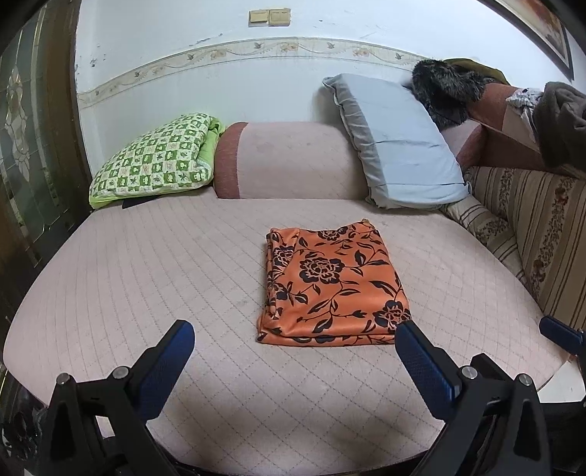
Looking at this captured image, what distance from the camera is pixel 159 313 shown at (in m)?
0.34

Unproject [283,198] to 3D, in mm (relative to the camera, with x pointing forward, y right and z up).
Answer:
(746, -29, 127)

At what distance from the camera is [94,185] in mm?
620

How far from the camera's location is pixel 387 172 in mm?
582

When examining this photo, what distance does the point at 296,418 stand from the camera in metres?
0.22

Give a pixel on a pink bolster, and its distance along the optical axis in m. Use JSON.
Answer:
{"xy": [290, 158], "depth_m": 0.717}

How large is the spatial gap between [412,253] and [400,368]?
0.28m

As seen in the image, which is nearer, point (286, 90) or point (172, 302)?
point (172, 302)

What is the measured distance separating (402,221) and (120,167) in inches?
35.51

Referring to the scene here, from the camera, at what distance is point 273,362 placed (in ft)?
0.94

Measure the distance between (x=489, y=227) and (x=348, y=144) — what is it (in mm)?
510

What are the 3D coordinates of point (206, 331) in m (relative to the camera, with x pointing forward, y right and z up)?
(0.323, -0.133, -0.141)

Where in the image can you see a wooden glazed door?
(20, 142)

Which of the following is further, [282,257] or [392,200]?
[392,200]

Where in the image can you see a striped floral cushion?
[544, 239]

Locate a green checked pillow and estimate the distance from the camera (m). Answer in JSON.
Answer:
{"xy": [155, 158], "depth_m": 0.644}

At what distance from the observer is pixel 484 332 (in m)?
0.30

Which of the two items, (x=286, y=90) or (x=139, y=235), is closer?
(x=139, y=235)

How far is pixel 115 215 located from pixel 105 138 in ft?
1.92

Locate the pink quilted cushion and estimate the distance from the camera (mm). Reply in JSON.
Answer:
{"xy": [139, 281], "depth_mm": 393}

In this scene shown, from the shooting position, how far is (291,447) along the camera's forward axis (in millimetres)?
192

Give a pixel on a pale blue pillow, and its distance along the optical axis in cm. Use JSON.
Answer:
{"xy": [398, 142], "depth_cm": 59.9}

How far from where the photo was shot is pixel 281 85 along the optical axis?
0.81m
